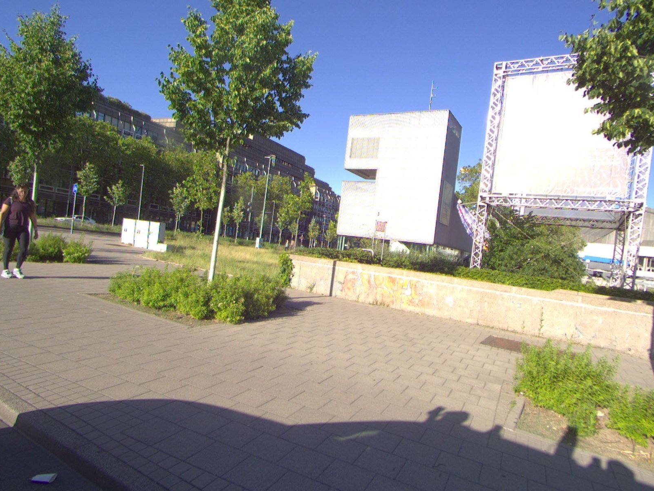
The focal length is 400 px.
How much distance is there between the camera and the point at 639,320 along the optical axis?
714 centimetres

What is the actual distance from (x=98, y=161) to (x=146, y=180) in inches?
297

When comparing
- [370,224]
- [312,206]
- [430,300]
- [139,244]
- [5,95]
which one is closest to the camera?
[430,300]

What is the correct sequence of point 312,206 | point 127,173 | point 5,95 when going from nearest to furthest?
point 5,95
point 312,206
point 127,173

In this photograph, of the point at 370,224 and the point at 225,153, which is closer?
the point at 225,153

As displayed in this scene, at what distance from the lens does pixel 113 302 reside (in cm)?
700

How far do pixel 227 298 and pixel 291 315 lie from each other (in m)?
1.40

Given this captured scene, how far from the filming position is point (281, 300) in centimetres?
797

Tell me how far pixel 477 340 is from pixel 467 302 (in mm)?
1837

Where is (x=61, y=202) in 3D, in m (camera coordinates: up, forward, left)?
(6.68, 68.25, 43.28)

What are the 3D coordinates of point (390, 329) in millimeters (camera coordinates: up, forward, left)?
(-1436, 7104, -1130)

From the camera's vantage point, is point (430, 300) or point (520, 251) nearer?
point (430, 300)

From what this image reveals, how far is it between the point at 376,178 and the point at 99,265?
32547 mm

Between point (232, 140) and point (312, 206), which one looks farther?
point (312, 206)

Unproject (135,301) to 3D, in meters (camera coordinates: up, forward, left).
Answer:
(-0.93, 7.00, 3.26)

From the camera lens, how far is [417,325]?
7.84 m

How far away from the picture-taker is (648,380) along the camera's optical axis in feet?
18.2

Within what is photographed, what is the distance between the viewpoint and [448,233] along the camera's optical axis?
3690 centimetres

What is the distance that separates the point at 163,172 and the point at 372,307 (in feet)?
233

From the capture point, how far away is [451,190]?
3600cm

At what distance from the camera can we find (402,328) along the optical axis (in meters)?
7.22

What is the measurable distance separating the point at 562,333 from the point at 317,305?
16.4ft

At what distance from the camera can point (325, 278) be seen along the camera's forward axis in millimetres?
10777
